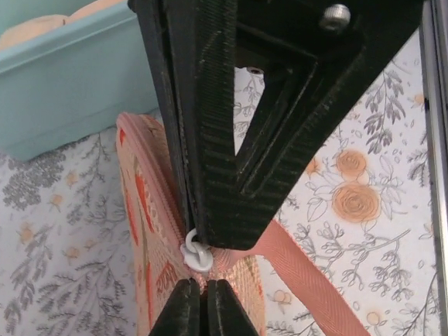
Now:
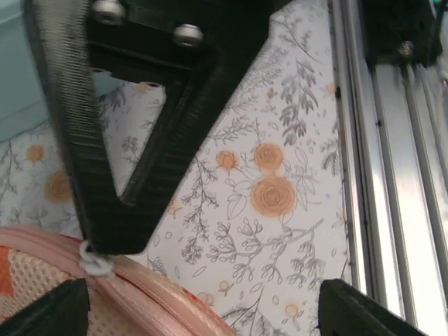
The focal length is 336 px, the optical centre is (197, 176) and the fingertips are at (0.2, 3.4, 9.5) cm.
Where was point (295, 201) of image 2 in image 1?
[379, 209]
